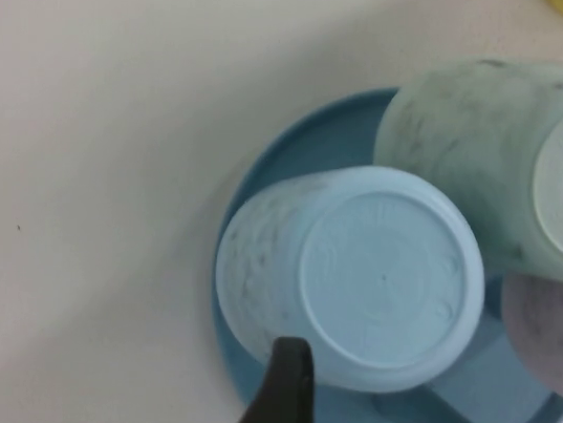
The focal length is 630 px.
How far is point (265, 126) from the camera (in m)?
0.321
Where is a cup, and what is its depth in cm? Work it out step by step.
Pixel: (358, 260)
Opposite edges: (350, 169), (350, 388)
Size in pixels = 388 - 169 = 219 px
True size ≈ 5.6 cm
Depth = focal length · true size / size in pixels = 630 · 5.6 / 219 = 16.1 cm
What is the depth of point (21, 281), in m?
0.307
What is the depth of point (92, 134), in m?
0.314
